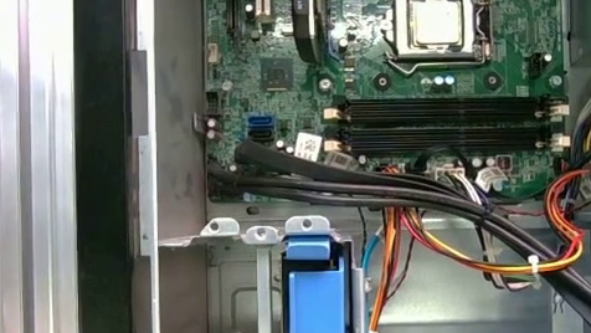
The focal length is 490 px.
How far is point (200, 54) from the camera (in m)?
0.323
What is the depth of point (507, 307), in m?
0.349
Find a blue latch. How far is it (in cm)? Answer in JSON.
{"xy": [315, 292], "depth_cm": 19.1}
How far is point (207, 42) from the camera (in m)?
0.333
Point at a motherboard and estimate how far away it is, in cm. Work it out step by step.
Pixel: (376, 40)
Opposite edges: (206, 55), (564, 55)
Size in pixels = 564 − 206 = 358 px
Physical size ≈ 24.4 cm
Distance = focal length × physical size ÷ size in pixels = 490 × 24.4 ÷ 358 = 33.4 cm
